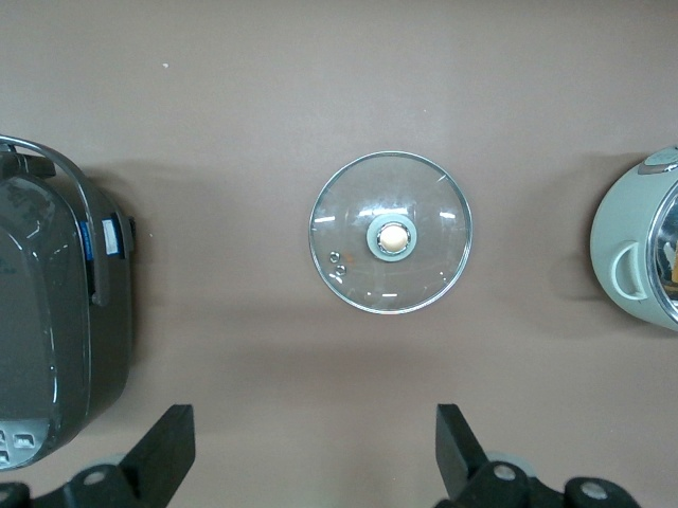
Q: how much further does the gripper need to advance to be level with the lid at (389, 228)
(Unit: centimeters)
A: 40.5 centimetres.
Q: Determine the lateral and vertical displacement of the end effector required to align it with the lid at (389, 228) in the end effector's frame. (Unit: centimeters)
A: 7.4 centimetres right, 6.9 centimetres up.
